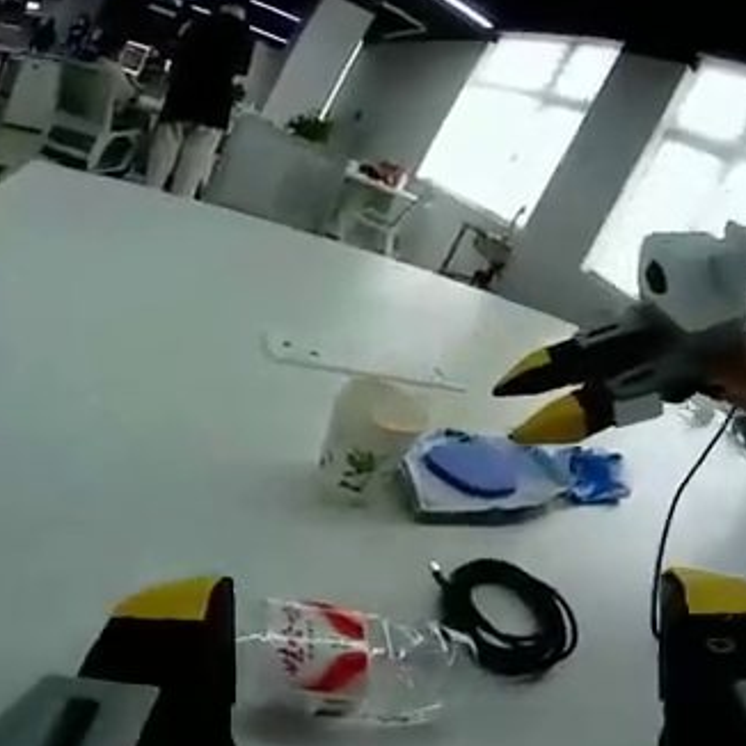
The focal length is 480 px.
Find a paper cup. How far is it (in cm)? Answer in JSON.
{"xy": [364, 440], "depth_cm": 32.8}
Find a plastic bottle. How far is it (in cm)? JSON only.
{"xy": [312, 657], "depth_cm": 17.3}
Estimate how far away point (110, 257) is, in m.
0.49
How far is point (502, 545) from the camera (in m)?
0.40
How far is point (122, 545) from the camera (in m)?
0.22
